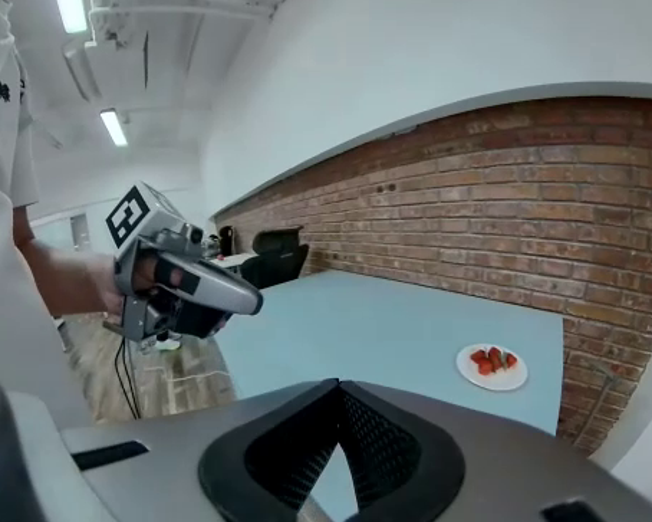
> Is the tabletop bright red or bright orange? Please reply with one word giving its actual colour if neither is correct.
Blue
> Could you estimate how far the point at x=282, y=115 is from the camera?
1.147 m
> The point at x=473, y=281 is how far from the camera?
0.607 m
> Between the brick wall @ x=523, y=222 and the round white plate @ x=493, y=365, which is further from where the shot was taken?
the brick wall
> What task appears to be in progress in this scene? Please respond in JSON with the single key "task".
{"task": "using hand-held grippers at a table to handle food on a dish"}
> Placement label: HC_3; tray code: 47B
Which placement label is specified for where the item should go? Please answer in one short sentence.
The specified placement label is HC_3.
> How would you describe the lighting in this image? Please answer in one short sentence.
The room is brightly and fairly evenly lit, with lit ceiling lights visible at the upper left.
